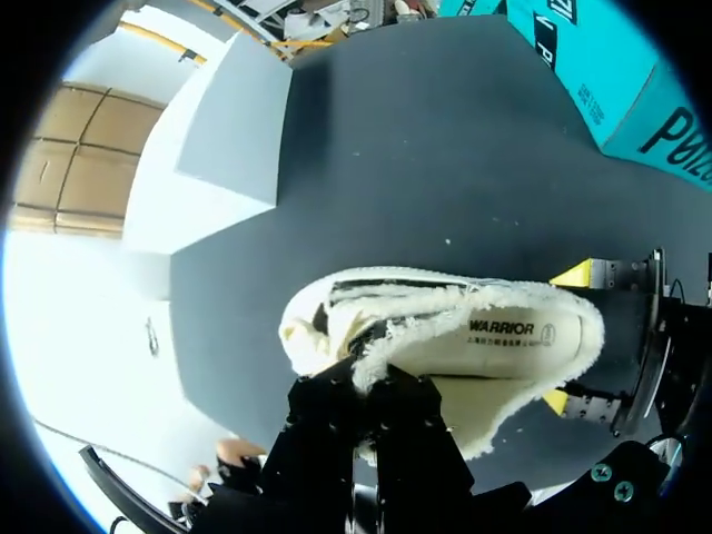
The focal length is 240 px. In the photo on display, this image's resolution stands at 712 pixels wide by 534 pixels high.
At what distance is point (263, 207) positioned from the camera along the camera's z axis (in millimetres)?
261

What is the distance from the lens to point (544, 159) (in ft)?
0.491

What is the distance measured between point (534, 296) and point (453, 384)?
0.273 ft

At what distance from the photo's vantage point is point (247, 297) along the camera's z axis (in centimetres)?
28.6

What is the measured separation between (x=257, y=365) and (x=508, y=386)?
289 mm

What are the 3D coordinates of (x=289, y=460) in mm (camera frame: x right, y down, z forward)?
(-22, 56, 52)

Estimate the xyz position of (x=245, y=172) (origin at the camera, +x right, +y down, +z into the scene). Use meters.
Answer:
(-0.130, -0.111, 0.221)

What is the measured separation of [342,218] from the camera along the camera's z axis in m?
0.232

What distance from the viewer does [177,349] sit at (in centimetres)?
40.3

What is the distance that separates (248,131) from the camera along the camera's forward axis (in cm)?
22.0

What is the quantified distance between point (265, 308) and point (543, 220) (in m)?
0.310

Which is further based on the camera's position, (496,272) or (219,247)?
(219,247)

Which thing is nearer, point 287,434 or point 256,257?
point 287,434

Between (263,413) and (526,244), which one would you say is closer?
(526,244)

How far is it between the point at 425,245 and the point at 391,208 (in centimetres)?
4.7

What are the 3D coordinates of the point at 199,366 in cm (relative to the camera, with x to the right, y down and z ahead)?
(-31.7, 18.2, 35.2)

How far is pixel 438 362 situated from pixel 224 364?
0.331 metres

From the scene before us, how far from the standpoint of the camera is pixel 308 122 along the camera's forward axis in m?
0.261

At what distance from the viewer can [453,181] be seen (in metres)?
0.188

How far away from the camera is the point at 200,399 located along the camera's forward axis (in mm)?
362

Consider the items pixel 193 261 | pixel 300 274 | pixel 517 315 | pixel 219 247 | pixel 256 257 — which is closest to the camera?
pixel 517 315

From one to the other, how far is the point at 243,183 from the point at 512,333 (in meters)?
0.287

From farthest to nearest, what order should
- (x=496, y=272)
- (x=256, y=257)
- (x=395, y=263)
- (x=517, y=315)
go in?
(x=256, y=257) > (x=395, y=263) > (x=496, y=272) > (x=517, y=315)
